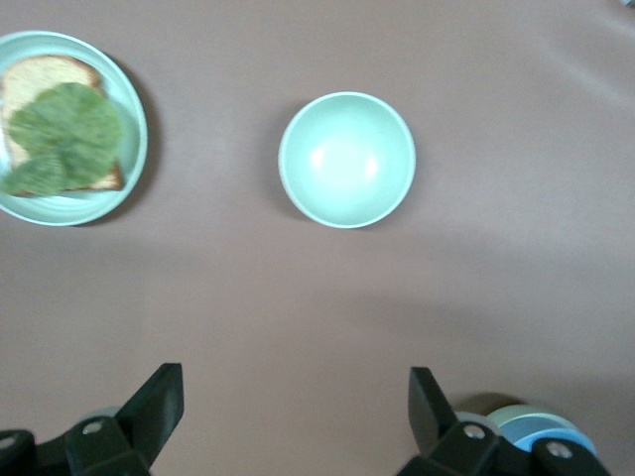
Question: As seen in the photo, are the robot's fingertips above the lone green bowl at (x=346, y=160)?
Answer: no

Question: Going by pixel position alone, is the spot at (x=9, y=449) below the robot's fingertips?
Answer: yes

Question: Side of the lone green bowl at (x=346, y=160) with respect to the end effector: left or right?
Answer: right

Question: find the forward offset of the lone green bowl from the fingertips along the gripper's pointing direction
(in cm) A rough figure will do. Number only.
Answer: 28

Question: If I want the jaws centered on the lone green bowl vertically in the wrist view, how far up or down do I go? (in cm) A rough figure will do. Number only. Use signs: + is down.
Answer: -13

